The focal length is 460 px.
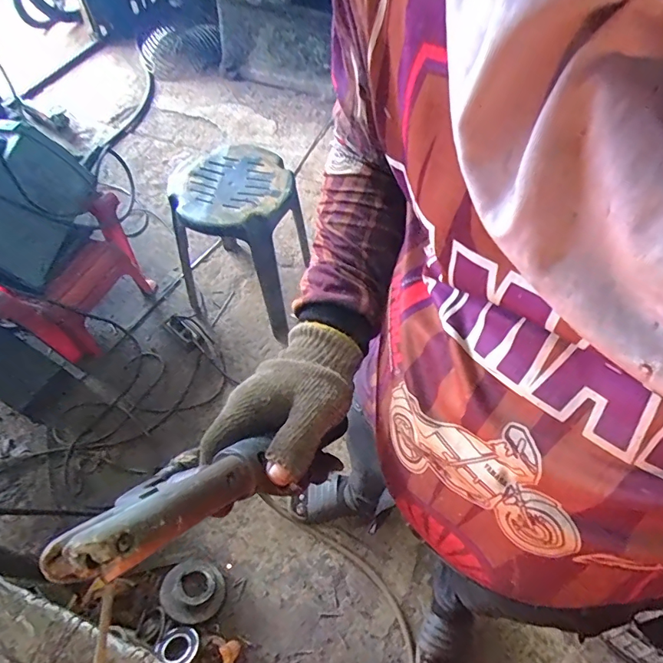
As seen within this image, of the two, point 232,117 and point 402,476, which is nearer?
point 402,476

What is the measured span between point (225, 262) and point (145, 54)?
1.245m

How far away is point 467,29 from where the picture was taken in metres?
0.170

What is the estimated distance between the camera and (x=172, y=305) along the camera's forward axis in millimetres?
1496

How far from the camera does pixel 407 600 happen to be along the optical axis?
3.506 ft

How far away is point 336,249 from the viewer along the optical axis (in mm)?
381

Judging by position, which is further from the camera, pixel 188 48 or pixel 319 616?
pixel 188 48

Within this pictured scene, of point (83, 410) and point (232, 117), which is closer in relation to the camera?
point (83, 410)

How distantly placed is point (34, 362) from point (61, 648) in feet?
3.998

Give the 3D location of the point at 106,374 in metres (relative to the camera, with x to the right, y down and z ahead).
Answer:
(-0.661, 0.127, 1.349)

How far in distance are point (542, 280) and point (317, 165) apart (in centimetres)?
183.9

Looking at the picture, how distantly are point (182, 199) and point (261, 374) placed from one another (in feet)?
3.056

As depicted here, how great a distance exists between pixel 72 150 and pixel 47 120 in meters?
0.129

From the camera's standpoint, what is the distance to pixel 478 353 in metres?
0.252

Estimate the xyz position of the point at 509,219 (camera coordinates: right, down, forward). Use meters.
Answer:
(0.068, -0.043, 0.177)

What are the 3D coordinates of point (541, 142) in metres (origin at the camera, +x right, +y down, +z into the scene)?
(0.072, -0.065, 0.157)

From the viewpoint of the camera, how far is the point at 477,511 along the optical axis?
26.0 cm

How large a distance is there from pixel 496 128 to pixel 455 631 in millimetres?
1160

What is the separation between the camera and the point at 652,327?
0.165 meters

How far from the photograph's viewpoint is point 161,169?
1.803m

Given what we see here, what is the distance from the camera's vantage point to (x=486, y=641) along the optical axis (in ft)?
3.376

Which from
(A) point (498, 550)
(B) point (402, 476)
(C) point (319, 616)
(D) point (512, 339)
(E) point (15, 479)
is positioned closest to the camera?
(D) point (512, 339)

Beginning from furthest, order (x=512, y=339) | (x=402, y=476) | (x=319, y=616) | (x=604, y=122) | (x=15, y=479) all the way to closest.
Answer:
1. (x=15, y=479)
2. (x=319, y=616)
3. (x=402, y=476)
4. (x=512, y=339)
5. (x=604, y=122)
